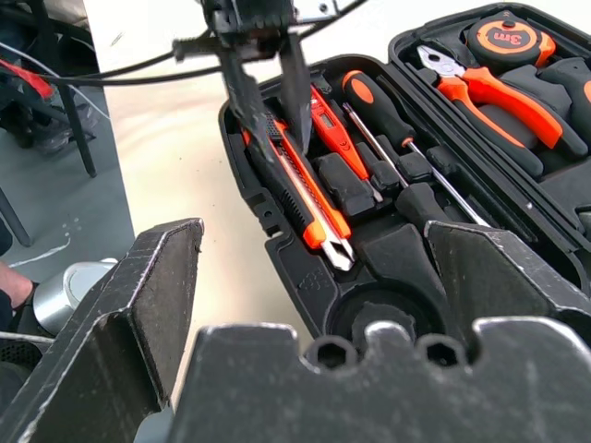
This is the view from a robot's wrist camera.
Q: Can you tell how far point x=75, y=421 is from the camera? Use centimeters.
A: ~5.3 centimeters
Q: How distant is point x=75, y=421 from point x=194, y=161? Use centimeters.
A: ~26.0 centimeters
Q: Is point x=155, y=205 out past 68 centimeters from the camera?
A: no
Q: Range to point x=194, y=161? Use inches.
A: ~11.7 inches
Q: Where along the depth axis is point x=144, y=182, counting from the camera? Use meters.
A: ~0.291 meters
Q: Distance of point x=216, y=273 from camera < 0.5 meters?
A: yes
